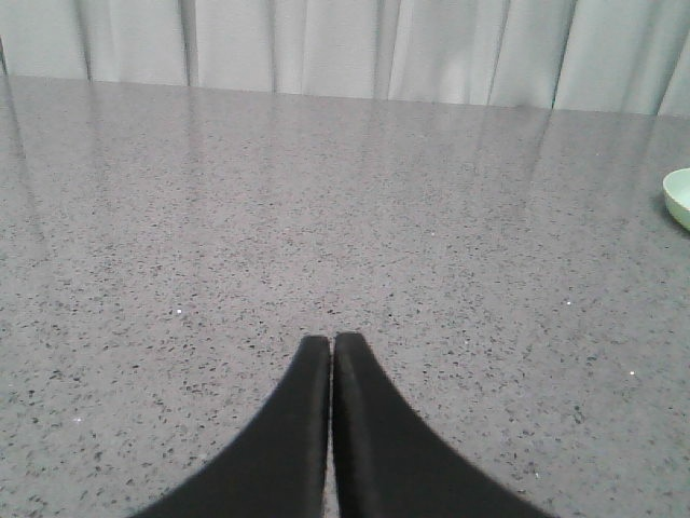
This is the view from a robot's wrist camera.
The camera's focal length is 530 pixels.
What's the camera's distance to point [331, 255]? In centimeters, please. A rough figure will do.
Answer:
Roughly 35 cm
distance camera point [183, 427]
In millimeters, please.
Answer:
Roughly 222 mm
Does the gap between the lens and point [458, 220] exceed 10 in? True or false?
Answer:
True
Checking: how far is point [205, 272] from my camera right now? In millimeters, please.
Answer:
Roughly 325 mm
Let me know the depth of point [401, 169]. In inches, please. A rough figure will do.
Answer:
Roughly 20 in
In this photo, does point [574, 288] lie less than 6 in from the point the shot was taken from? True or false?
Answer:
False
